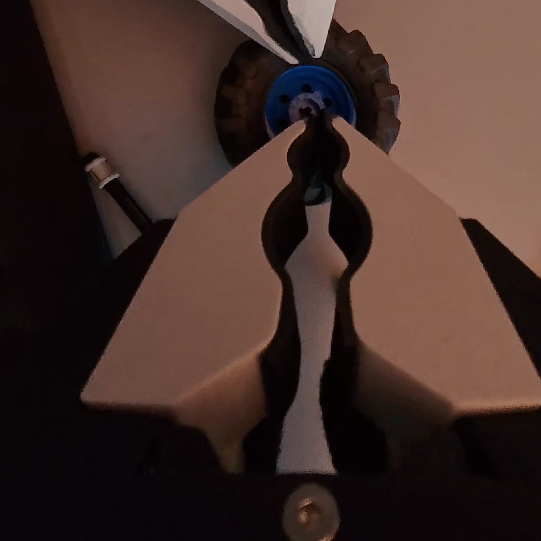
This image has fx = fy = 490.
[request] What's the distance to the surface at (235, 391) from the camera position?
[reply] Somewhere near 7.3 cm.
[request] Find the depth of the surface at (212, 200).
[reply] The camera is 10.1 cm from the surface at (212, 200).
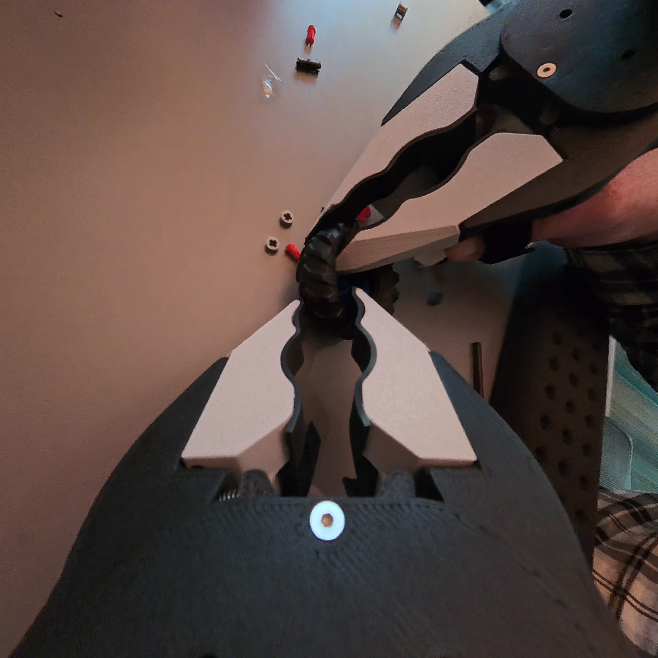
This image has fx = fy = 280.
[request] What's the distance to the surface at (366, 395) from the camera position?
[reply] Somewhere near 7.9 cm.
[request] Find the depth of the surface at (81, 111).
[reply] The camera is 13.1 cm from the surface at (81, 111).
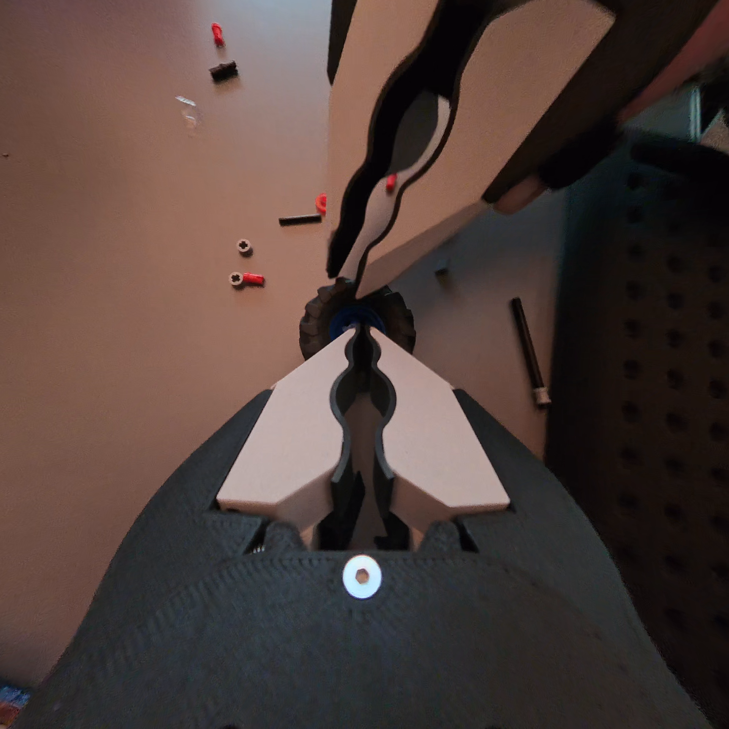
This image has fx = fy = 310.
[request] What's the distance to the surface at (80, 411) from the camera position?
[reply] Somewhere near 15.1 cm.
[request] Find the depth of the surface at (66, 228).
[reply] The camera is 16.5 cm from the surface at (66, 228).
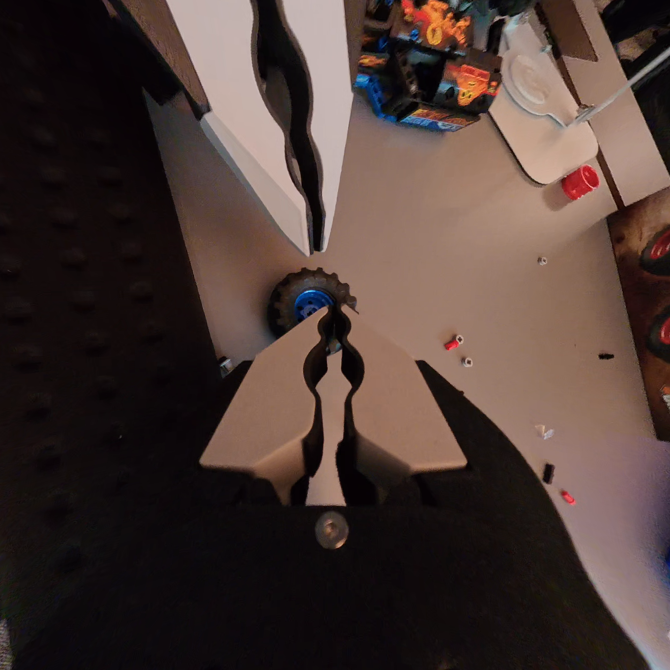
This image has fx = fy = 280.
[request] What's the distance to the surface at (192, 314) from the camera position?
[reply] Somewhere near 15.6 cm.
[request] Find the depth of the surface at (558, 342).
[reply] The camera is 27.2 cm from the surface at (558, 342).
